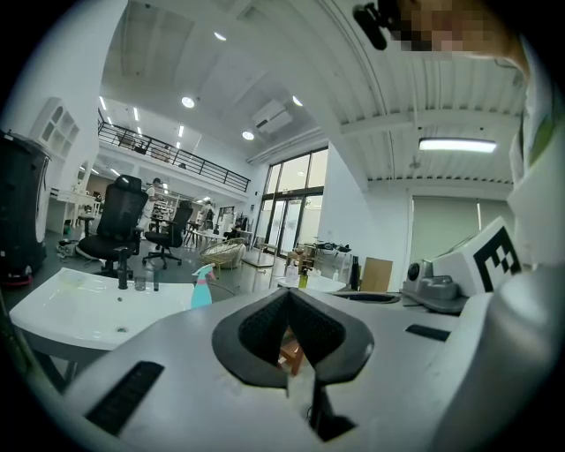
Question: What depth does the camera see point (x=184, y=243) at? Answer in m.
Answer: approx. 3.42 metres

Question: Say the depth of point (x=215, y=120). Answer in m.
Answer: approx. 4.40 metres

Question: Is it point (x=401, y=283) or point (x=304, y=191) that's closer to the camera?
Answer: point (x=401, y=283)

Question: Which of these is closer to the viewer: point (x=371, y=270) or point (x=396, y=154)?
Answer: point (x=396, y=154)

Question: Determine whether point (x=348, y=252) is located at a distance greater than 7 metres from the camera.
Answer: nope

